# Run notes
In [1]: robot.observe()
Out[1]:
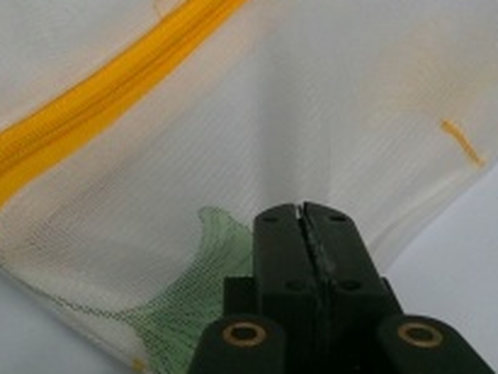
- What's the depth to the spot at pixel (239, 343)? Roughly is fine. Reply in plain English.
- Around 69 mm.
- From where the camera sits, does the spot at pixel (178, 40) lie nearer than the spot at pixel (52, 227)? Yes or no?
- no
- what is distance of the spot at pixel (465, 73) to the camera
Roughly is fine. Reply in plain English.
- The spot at pixel (465, 73) sits about 162 mm away.
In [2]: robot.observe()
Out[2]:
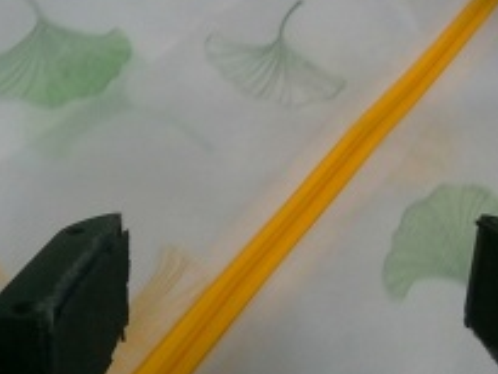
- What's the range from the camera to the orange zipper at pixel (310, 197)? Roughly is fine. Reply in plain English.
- About 178 mm from the camera.
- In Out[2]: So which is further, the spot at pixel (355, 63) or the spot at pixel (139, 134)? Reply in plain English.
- The spot at pixel (355, 63) is more distant.
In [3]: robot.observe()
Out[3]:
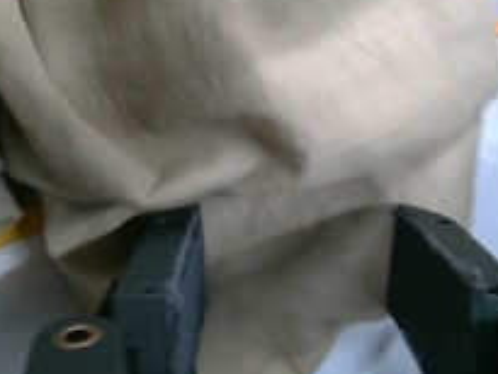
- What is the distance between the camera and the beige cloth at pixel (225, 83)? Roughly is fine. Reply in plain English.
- Depth: 80 mm.
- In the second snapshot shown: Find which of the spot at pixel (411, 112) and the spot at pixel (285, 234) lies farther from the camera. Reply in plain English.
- It would be the spot at pixel (411, 112).
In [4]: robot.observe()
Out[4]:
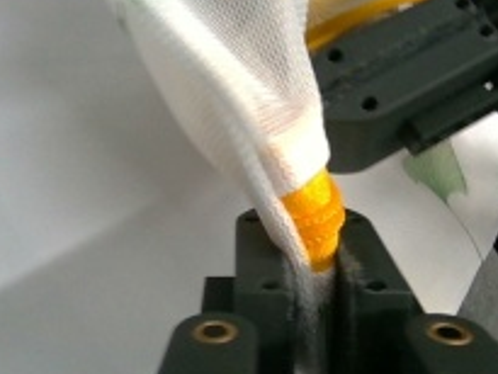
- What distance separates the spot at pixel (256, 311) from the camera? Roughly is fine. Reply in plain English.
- 76 mm, roughly.
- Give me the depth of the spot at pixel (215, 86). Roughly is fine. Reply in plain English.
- Depth: 78 mm.
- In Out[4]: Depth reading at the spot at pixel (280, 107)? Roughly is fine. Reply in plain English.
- It's 80 mm away.
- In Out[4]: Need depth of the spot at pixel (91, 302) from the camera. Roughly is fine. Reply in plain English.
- That's 124 mm.
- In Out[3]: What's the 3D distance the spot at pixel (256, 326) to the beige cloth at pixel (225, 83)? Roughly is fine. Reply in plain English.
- Looks like 50 mm.
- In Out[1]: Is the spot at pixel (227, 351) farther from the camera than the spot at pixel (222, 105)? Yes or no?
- no
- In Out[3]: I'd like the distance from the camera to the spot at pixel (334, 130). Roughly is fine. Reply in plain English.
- Approximately 88 mm.
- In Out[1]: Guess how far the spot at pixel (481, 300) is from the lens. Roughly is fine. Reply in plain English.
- Depth: 126 mm.
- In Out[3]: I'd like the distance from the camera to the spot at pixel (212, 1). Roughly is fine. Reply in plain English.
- It's 78 mm away.
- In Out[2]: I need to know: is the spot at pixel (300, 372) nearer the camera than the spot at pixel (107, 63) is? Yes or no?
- yes
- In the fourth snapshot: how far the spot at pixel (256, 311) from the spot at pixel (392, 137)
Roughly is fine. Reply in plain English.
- Around 54 mm.
